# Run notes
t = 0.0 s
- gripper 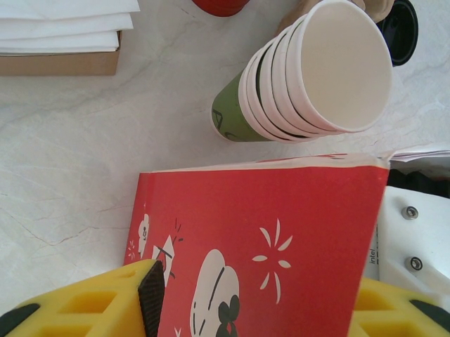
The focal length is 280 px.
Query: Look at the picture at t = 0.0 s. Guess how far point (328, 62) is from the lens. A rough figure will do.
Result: 212 millimeters from the camera.
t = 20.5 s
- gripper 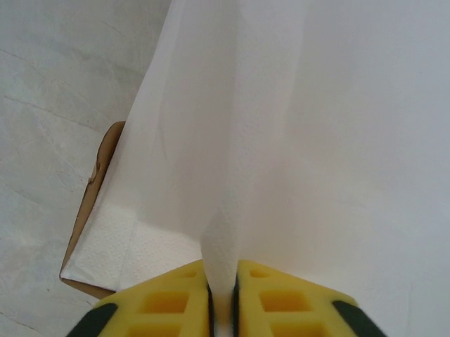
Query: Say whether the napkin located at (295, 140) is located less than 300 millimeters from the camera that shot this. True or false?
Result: True
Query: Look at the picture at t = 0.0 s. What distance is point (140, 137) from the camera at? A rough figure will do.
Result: It's roughly 291 millimeters from the lens.
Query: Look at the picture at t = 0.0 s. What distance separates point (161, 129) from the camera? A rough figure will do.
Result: Close to 301 millimeters.
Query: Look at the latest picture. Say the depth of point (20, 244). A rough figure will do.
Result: Looks like 160 millimeters.
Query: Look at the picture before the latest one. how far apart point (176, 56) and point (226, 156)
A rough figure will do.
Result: Roughly 127 millimeters.
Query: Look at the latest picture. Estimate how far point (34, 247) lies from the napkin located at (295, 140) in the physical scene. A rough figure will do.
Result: Around 160 millimeters.
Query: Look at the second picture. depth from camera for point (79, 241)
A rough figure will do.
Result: I'd say 101 millimeters.
